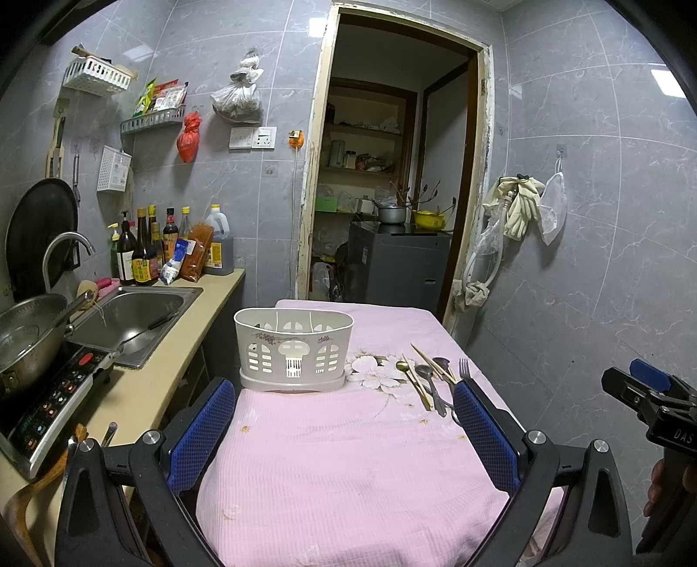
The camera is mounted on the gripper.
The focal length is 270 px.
**Tell me if the sink at (130, 314) is farther away than the counter at (144, 392). (Y/N)**
Y

**Given the point at (384, 480) and the point at (494, 213), return the one closer to the camera.**
the point at (384, 480)

**By what amount is the point at (433, 90) deeper than the point at (299, 278)?**
18.9 in

**Estimate the distance that separates the sink at (130, 314) and the point at (384, 480).**
35.0 in

